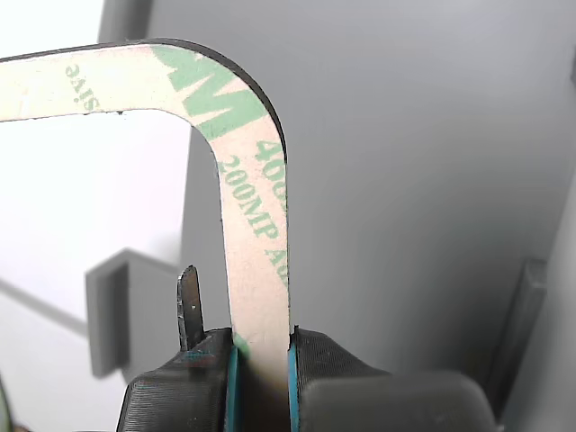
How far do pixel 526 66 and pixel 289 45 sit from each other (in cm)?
8.5

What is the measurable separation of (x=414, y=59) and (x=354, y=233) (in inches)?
2.71

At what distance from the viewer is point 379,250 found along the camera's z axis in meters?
0.23

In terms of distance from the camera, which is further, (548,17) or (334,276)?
(334,276)

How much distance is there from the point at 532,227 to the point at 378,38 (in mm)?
84

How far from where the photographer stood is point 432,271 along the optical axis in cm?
22.3

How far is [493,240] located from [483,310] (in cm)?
2.8

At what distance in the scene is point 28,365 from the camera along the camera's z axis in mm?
381

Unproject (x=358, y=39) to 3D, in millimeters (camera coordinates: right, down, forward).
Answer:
(21, -66, 204)

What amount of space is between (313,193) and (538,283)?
0.294 ft

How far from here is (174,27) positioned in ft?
0.75

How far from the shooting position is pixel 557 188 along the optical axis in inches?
7.59

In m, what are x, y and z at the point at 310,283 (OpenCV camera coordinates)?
(0.005, 0.021, 0.245)

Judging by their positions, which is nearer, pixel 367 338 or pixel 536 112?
pixel 536 112

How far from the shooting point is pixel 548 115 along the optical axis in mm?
186

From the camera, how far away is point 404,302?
0.23m

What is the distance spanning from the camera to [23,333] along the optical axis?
1.211 ft

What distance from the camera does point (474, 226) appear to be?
21.0 cm

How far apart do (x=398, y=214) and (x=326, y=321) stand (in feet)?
0.18

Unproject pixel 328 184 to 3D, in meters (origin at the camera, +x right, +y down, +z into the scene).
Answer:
(0.011, -0.017, 0.227)
